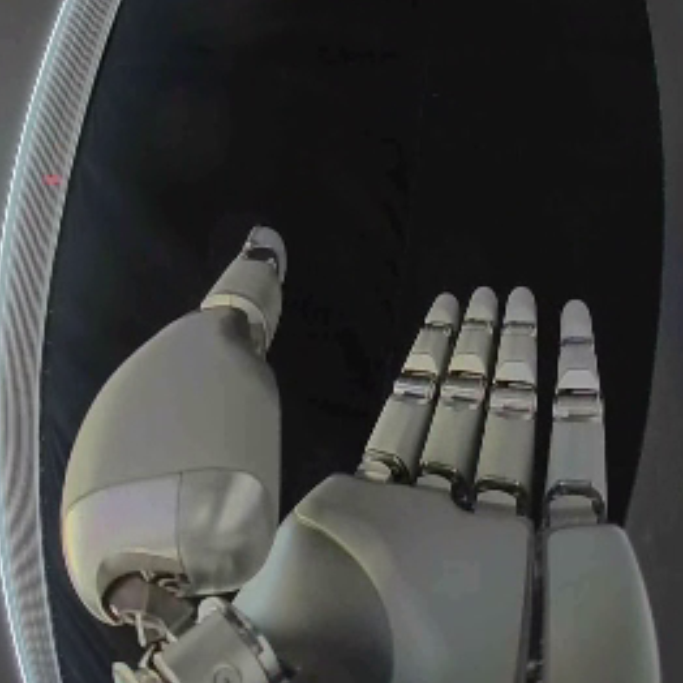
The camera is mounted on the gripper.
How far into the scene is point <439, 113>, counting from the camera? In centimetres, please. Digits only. 54.3
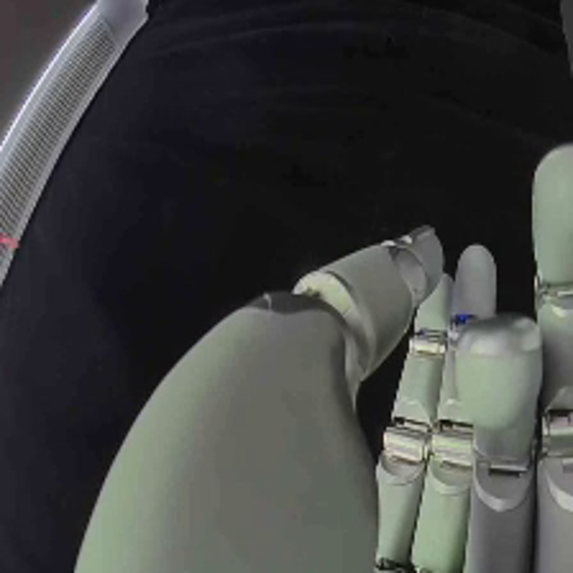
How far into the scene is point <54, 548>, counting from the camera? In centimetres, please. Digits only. 68.4
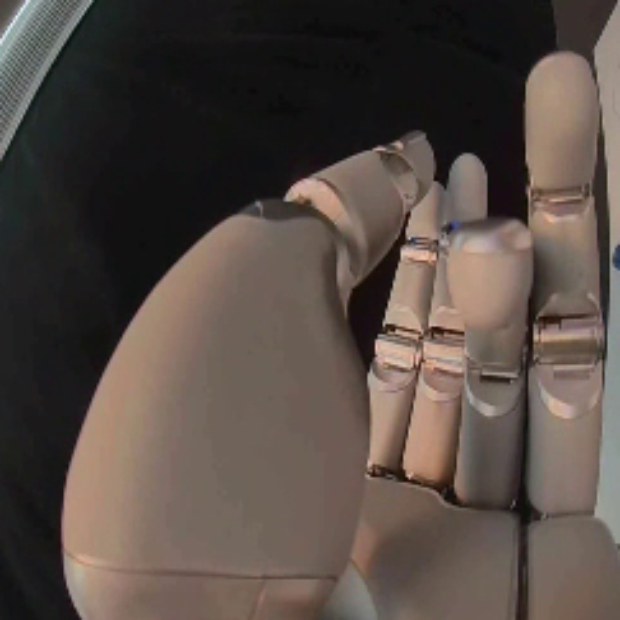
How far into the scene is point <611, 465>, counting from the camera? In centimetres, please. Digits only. 19.3
